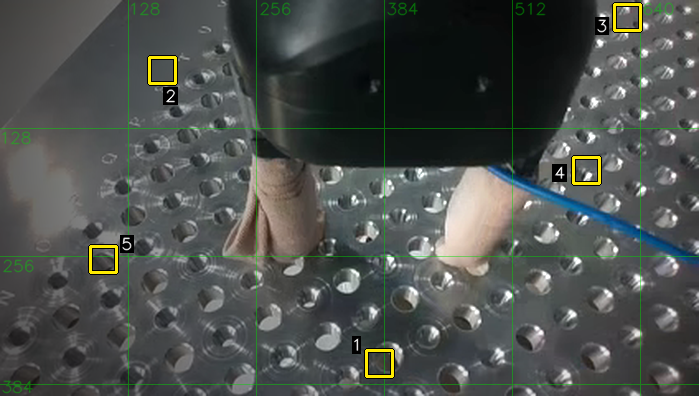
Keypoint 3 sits 9.6 in from the camera.
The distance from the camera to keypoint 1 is 6.0 in.
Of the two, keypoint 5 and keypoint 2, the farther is keypoint 2.
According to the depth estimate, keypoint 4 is 7.6 in from the camera.
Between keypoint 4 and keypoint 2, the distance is 7.1 in.
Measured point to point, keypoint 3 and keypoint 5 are 10.0 in apart.
